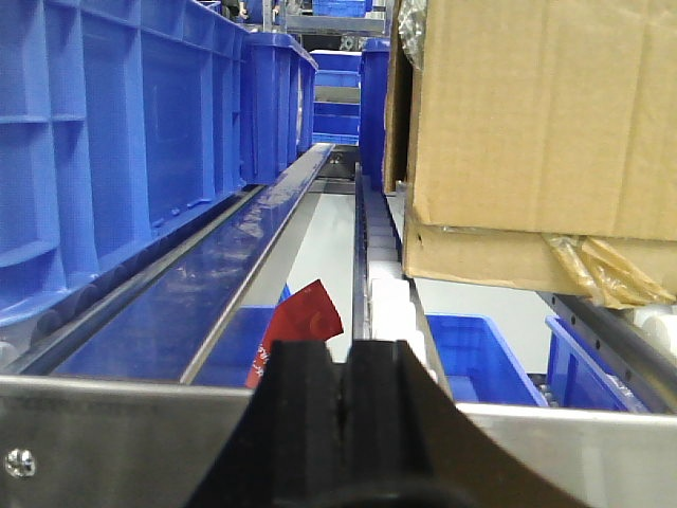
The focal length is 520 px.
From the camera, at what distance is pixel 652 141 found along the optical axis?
0.268 meters

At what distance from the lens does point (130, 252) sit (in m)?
0.303

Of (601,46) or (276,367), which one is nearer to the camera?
(276,367)

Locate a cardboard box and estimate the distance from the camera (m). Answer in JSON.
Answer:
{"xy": [529, 118], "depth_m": 0.274}

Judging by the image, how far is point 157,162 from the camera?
0.359 m

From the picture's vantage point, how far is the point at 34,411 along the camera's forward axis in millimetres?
148

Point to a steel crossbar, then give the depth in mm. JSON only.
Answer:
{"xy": [117, 434], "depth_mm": 169}

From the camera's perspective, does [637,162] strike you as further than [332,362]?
Yes

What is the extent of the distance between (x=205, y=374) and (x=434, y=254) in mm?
150

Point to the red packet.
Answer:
(302,323)

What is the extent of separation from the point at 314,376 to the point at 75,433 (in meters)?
0.112

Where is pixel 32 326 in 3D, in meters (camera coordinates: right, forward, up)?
(-0.125, 0.217, -0.038)

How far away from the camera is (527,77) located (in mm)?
269

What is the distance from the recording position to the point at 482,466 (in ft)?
0.227

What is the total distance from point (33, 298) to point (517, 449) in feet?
0.668

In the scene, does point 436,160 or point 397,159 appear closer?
point 436,160

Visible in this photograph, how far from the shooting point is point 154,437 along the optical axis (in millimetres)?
171

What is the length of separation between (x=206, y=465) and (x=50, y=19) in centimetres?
19.6

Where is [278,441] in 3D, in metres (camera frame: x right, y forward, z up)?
(-0.008, 0.077, -0.030)

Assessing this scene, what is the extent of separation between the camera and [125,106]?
0.998 ft
